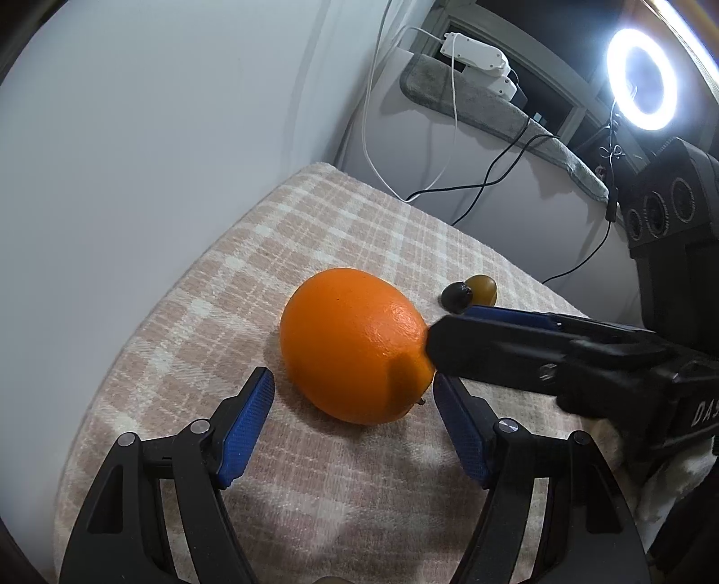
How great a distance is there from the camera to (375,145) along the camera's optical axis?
0.424m

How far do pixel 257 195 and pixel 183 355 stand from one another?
148 mm

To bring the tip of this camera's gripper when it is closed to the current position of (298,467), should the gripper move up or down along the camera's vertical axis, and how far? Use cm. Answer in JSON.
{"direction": "down", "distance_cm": 4.2}

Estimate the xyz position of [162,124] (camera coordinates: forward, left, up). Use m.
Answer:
(0.074, 0.077, 0.070)

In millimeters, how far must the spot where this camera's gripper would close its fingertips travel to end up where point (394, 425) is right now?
41

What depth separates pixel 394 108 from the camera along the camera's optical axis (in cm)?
37.1

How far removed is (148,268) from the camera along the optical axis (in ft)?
0.362

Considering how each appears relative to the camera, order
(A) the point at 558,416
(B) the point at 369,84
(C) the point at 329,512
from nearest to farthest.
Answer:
(C) the point at 329,512 < (A) the point at 558,416 < (B) the point at 369,84

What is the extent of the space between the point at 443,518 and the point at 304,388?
0.346 feet

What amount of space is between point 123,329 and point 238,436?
0.087 m

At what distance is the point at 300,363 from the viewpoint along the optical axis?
0.107 metres

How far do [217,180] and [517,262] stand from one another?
0.558 meters

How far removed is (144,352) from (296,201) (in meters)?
0.182

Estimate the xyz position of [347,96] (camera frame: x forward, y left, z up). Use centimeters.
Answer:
(30.8, 0.9, 28.0)

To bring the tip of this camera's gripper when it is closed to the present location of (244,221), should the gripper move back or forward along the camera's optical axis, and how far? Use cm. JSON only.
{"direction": "forward", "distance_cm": 6.7}

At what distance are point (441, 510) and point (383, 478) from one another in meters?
0.041

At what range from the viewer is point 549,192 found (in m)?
0.387

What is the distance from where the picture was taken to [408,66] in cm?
30.8

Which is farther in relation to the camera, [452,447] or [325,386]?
[452,447]

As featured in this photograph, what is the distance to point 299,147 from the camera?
9.98 inches

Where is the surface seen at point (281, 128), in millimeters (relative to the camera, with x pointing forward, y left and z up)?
(188, 59, 137)

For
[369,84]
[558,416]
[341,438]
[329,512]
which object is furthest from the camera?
[369,84]

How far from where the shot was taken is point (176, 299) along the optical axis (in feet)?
0.448

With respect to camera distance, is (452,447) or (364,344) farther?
(452,447)

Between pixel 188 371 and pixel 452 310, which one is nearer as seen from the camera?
pixel 188 371

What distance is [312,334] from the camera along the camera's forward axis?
4.11 inches

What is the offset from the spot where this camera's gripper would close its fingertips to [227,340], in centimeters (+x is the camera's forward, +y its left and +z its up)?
(0.4, 6.7, 1.3)
